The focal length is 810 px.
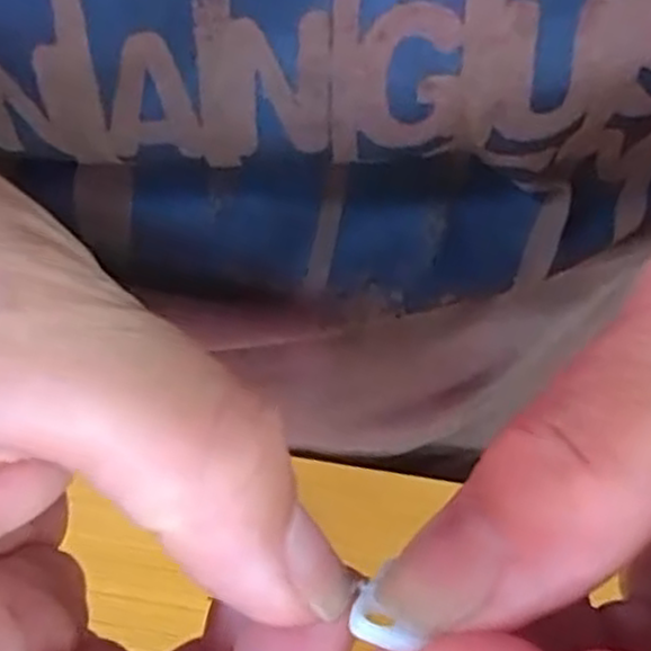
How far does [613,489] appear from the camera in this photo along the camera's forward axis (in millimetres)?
98

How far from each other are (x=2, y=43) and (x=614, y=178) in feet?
0.47

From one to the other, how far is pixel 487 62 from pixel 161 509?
11.3 centimetres

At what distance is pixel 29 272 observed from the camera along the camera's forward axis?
96 mm

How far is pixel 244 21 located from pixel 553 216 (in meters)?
0.09

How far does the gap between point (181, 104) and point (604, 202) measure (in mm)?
108

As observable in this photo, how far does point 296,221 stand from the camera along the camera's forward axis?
209 mm

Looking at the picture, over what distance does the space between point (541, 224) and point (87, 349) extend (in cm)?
14.3

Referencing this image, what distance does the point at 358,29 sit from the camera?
6.66 inches

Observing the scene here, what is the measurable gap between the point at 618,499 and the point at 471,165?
0.407 ft

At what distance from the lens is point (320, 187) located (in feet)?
0.68

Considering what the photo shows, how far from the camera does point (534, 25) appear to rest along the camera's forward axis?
0.533 feet

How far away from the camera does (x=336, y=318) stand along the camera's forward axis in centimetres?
20.6

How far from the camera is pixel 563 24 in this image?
0.535ft

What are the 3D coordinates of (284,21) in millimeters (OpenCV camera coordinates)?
(-9, -59, 170)

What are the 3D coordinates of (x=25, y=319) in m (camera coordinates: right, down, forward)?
(-0.035, 0.000, 0.093)

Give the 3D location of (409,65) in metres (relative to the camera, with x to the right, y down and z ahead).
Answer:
(0.016, -0.050, 0.168)

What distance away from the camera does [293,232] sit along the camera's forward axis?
0.21 m
